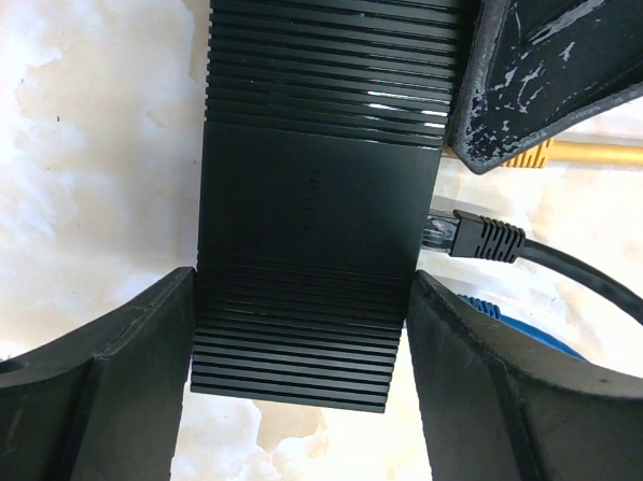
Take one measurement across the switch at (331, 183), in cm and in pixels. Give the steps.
Actual span ≈ 6.4 cm
Edges: (201, 177), (433, 188)
Apparent span = √((433 − 201)² + (188 − 177)²) = 232 px
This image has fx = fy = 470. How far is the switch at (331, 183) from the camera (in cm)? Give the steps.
Depth = focal length × actual span / apparent span = 470 × 6.4 / 232 = 13.0 cm
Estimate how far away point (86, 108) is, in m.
0.15
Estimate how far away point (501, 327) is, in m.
0.10
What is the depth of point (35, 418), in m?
0.06
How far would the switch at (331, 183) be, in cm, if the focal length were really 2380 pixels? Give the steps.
Depth = focal length × actual span / apparent span = 2380 × 6.4 / 232 = 65.7 cm
